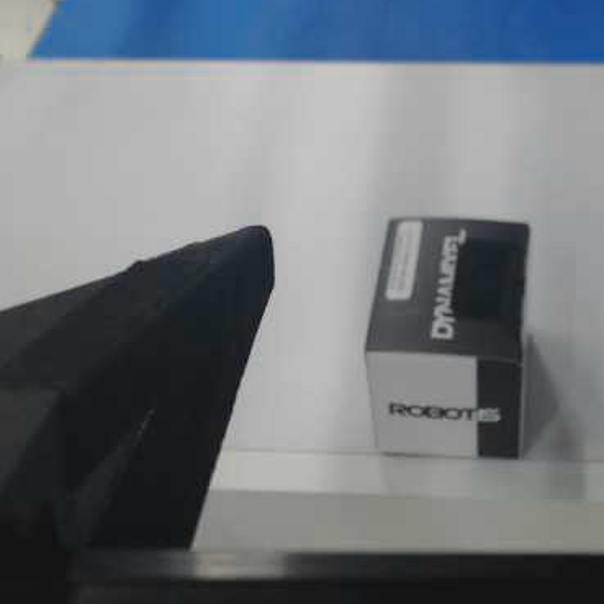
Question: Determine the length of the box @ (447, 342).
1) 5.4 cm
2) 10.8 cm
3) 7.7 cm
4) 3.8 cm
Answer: 3)

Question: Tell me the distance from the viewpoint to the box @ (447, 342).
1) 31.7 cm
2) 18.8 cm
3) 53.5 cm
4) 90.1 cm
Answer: 1)

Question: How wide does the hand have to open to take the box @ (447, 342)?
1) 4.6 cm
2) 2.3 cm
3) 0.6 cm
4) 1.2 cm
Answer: 1)

